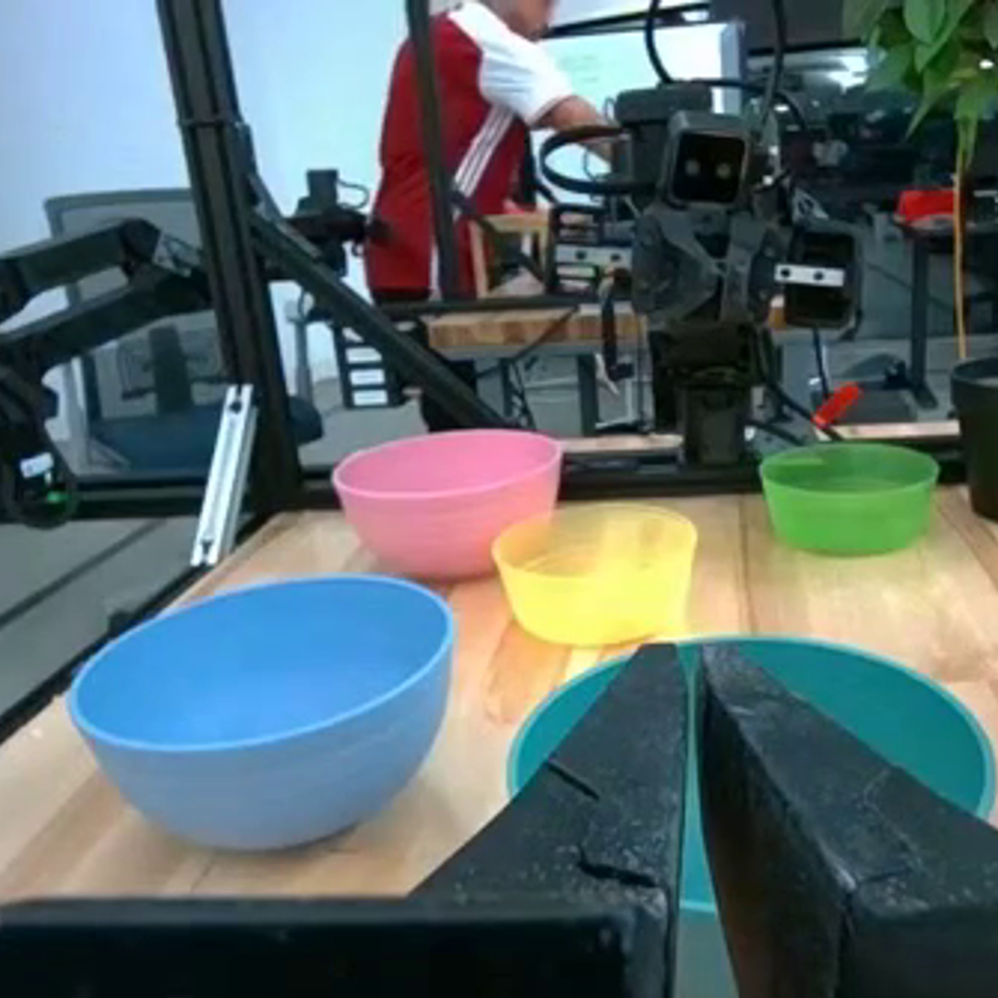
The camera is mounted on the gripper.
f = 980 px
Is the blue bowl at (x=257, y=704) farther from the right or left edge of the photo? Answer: right
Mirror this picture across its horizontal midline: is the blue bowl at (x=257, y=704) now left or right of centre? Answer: left
